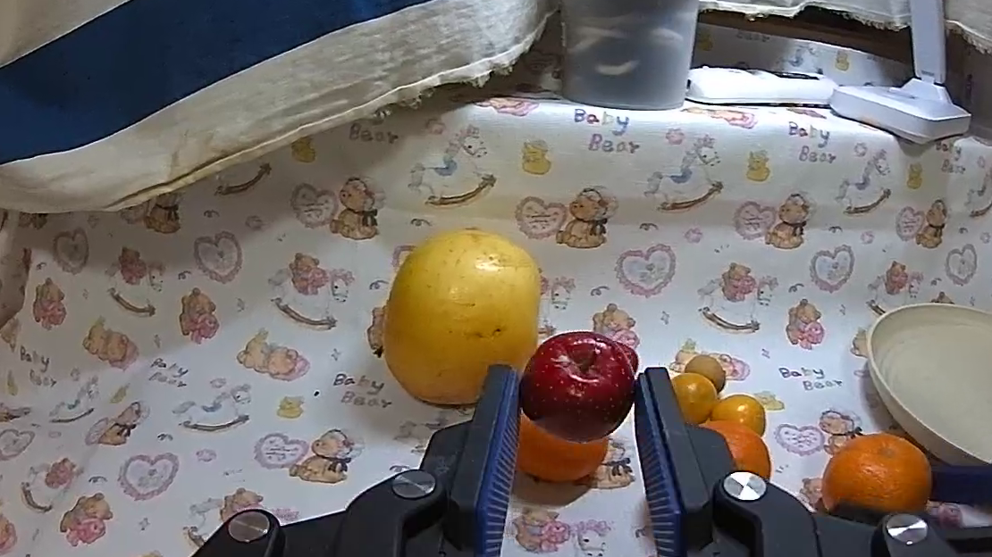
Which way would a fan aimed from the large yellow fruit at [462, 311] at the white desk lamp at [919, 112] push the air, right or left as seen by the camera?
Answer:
right
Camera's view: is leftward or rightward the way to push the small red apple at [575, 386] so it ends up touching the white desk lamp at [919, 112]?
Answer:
rightward
